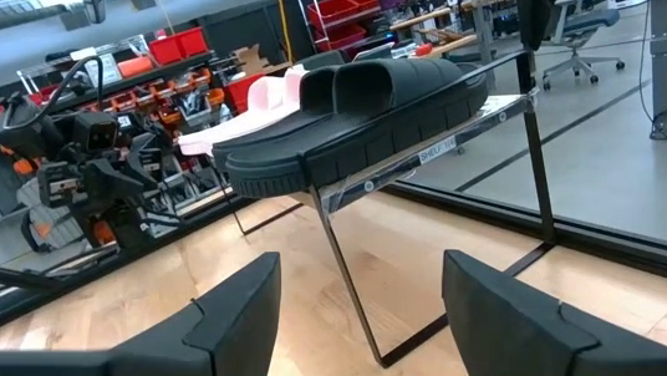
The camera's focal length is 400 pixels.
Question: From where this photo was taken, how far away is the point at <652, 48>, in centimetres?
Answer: approximately 218.3 centimetres

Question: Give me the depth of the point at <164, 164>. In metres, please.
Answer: approximately 0.657 metres

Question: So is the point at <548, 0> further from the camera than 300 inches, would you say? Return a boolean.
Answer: false

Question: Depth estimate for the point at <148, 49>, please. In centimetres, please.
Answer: approximately 209.3 centimetres

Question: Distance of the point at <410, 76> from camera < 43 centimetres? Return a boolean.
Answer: true

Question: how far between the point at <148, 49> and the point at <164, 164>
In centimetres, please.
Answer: approximately 173.6 centimetres

